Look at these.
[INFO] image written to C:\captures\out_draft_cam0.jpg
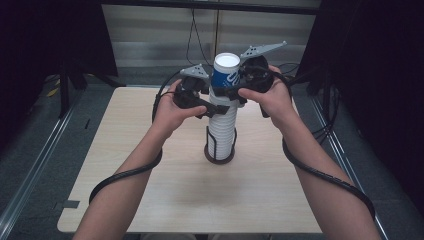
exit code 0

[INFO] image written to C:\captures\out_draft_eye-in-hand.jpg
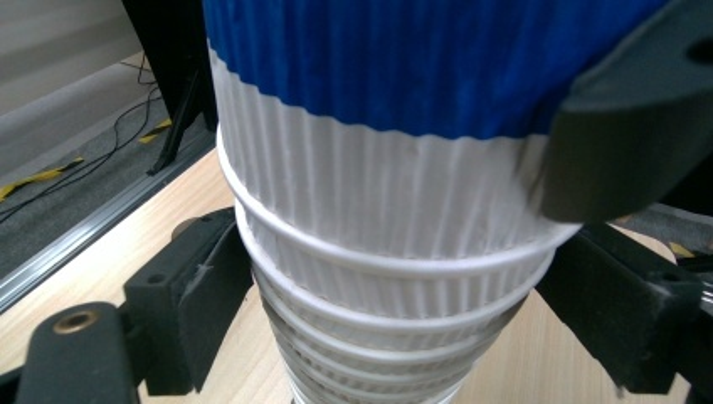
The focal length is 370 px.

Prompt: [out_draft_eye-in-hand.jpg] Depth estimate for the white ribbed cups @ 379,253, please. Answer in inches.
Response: ~2.2 in

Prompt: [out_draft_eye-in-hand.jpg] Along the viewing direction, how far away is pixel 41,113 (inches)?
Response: ~64.5 in

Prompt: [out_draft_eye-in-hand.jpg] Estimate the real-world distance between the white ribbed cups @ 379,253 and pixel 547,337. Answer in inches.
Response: ~14.4 in

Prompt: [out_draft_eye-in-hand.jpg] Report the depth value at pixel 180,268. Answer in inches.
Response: ~2.7 in

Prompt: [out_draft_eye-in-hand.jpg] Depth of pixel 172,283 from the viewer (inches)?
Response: ~2.5 in

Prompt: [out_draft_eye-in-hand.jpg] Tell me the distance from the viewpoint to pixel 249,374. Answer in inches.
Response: ~12.3 in

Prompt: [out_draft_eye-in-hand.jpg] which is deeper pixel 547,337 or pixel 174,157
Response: Pixel 174,157

